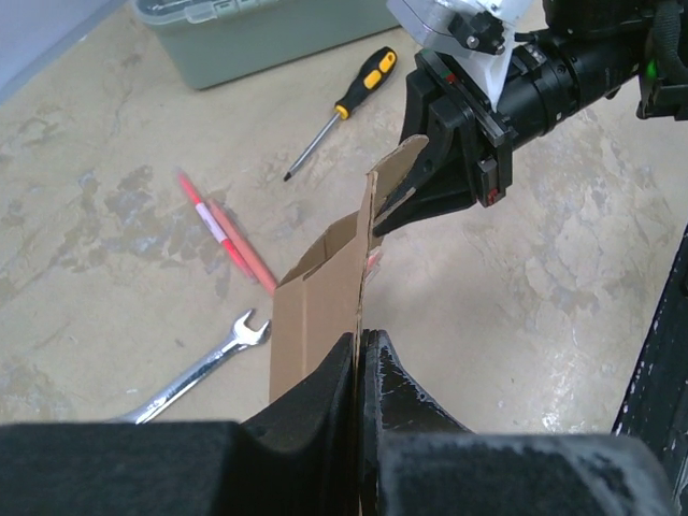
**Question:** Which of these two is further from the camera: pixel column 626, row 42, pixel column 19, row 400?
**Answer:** Pixel column 19, row 400

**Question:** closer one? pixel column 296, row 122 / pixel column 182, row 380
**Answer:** Pixel column 182, row 380

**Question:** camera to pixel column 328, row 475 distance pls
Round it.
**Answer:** Approx. 3 inches

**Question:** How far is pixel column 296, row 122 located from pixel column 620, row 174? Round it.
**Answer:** Approx. 14 inches

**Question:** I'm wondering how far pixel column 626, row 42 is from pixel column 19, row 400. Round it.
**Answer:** Approx. 21 inches

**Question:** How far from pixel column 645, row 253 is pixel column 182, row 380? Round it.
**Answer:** Approx. 18 inches

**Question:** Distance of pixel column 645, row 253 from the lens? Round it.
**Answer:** Approx. 18 inches

